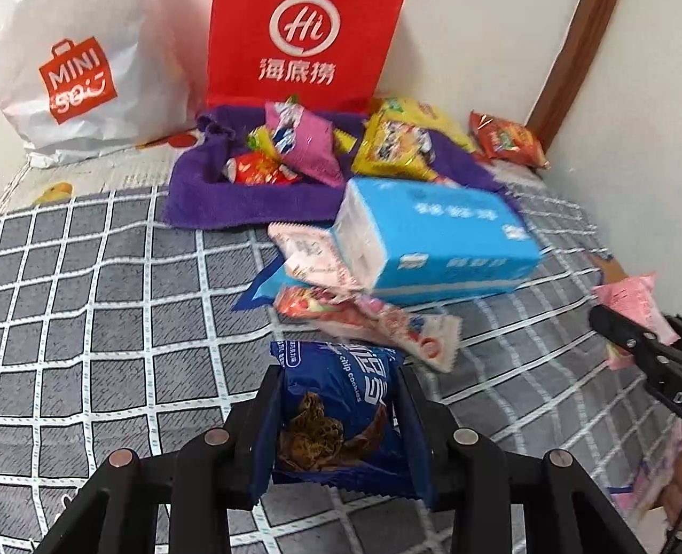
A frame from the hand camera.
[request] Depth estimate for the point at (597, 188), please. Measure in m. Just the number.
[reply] 0.524
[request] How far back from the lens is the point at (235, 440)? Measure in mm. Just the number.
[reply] 72
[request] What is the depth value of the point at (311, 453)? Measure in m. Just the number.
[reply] 0.094
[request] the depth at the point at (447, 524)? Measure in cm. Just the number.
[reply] 13.7
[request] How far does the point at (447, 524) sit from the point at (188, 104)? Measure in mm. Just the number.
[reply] 499
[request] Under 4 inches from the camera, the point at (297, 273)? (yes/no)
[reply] No
